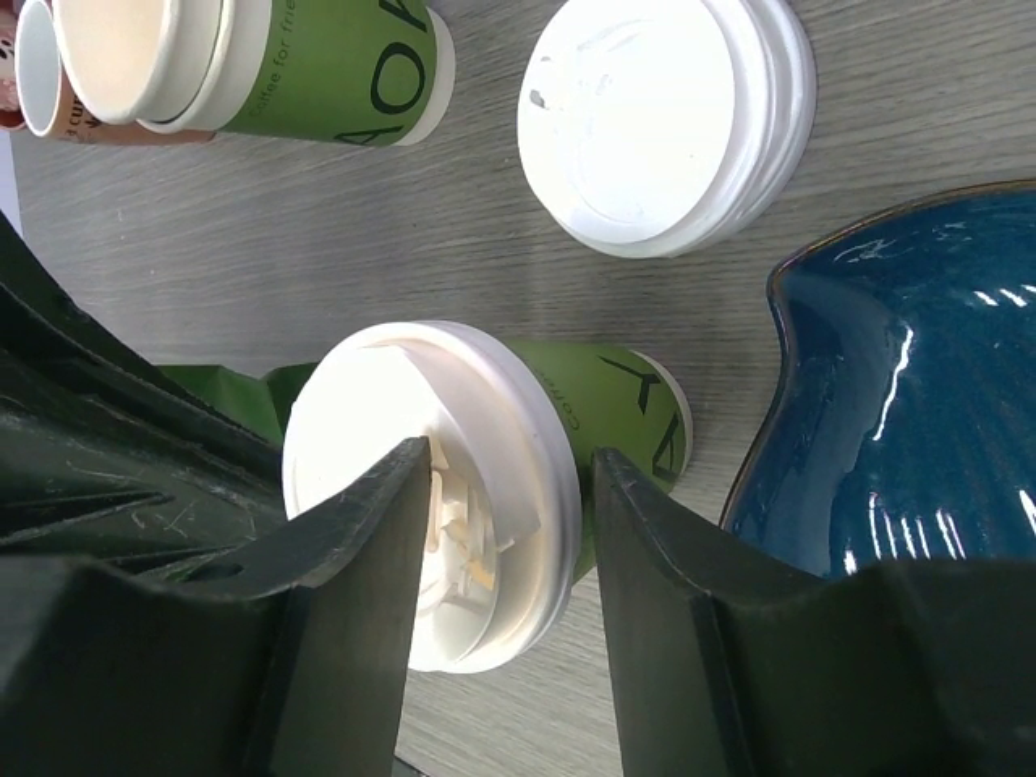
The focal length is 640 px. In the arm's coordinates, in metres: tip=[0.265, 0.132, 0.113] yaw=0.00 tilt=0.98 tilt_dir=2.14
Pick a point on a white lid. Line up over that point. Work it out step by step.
White lid: pixel (486, 389)
Where the gripper would land: (508, 464)
Error right in the picture ~ 0.000 m
Error up in the picture ~ 0.019 m
Picture right, in the arm's axes = (cos(yaw), sin(yaw)) = (cos(0.00), sin(0.00)) = (1.000, 0.000)
Picture up, in the arm's axes = (-sin(yaw), cos(yaw)) = (0.000, 1.000)
Move = error right * picture right + error up * picture up = 0.000 * (1.000, 0.000) + 0.019 * (0.000, 1.000) = (0.000, 0.019) m
Goal = tip + move = (0.265, 0.132) + (0.000, 0.019) = (0.265, 0.151) m
Distance to move = sqrt(0.000**2 + 0.019**2) = 0.019 m
Lined up before moving (within 0.02 m)? 0.019 < 0.02, so yes
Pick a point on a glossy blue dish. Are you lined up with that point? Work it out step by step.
Glossy blue dish: pixel (907, 421)
Where the gripper would land: (508, 464)
Error right in the picture ~ 0.070 m
Error up in the picture ~ 0.007 m
Picture right, in the arm's axes = (cos(yaw), sin(yaw)) = (cos(0.00), sin(0.00)) = (1.000, 0.000)
Picture up, in the arm's axes = (-sin(yaw), cos(yaw)) = (0.000, 1.000)
Move = error right * picture right + error up * picture up = 0.070 * (1.000, 0.000) + 0.007 * (0.000, 1.000) = (0.070, 0.007) m
Goal = tip + move = (0.265, 0.132) + (0.070, 0.007) = (0.335, 0.139) m
Distance to move = sqrt(0.070**2 + 0.007**2) = 0.070 m
Lined up (within 0.02 m)? 0.070 >= 0.02, so no
